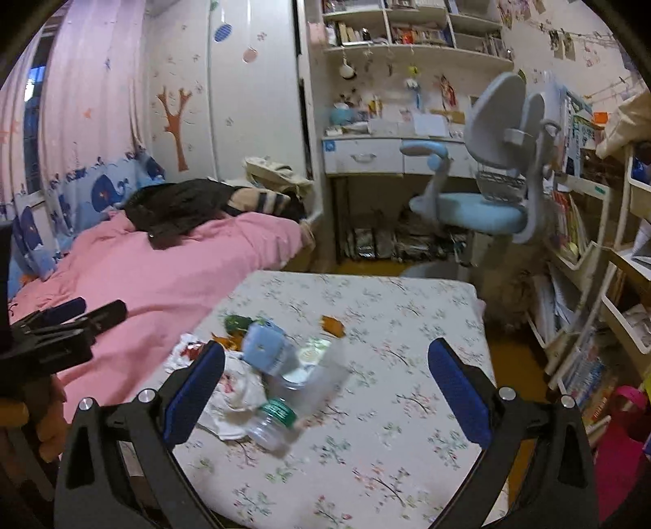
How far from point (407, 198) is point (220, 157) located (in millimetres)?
1279

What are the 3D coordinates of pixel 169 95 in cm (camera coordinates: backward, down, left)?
(-113.1, -121.5, 106.8)

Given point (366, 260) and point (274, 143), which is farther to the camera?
point (366, 260)

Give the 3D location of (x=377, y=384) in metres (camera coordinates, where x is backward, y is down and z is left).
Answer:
(-0.299, 0.145, -0.069)

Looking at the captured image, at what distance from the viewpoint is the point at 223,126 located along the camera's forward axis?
1207 mm

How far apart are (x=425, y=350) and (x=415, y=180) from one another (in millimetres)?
1547

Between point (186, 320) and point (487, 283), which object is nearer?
point (186, 320)

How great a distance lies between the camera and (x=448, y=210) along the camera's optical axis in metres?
0.657

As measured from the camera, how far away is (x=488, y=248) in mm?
997

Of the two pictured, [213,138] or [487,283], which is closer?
[487,283]

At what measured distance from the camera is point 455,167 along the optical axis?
1.067 m

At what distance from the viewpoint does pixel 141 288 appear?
438mm

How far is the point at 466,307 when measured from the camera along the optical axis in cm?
41.5

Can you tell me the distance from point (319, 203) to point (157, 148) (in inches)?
50.79

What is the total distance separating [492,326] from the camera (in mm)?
921

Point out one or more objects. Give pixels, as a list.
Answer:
- clear plastic bottle (277, 415)

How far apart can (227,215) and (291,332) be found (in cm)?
61.7

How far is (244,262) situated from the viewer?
63.9 cm
